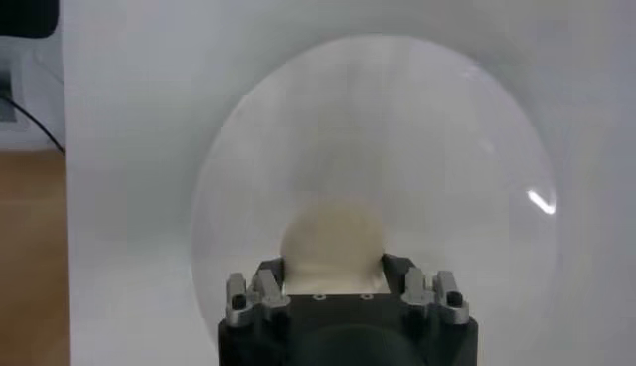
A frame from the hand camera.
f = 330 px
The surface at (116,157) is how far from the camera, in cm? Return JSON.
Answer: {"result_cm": 23.6}
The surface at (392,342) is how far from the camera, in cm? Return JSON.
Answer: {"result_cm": 12.7}
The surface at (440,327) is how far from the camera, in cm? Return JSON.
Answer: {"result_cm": 14.4}
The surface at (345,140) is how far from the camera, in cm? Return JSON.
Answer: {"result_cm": 26.6}
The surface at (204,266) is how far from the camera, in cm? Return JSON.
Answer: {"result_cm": 24.1}
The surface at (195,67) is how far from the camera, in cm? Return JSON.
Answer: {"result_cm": 24.5}
